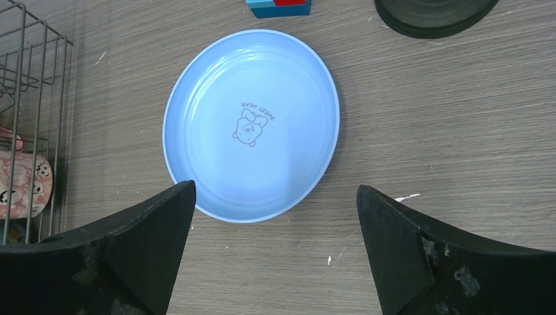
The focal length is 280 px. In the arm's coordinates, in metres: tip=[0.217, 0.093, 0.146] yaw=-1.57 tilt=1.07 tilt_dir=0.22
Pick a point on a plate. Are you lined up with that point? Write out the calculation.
Plate: at (252, 124)
Going straight down, the gripper lands at: (328, 195)
Error right in the image ≈ -0.081 m
Error up in the image ≈ 0.077 m
Image right, in the arm's axes = (cos(yaw), sin(yaw)) = (cos(-1.57), sin(-1.57)) = (0.001, -1.000)
Image up, in the arm's axes = (-sin(yaw), cos(yaw)) = (1.000, 0.001)
Move = error right * image right + error up * image up = -0.081 * (0.001, -1.000) + 0.077 * (1.000, 0.001) = (0.077, 0.081) m
Goal = tip + move = (0.217, 0.093) + (0.077, 0.081) = (0.294, 0.174) m
Distance to move = sqrt(0.077^2 + 0.081^2) = 0.112 m
Lined up (within 0.02 m)? 0.112 >= 0.02, so no
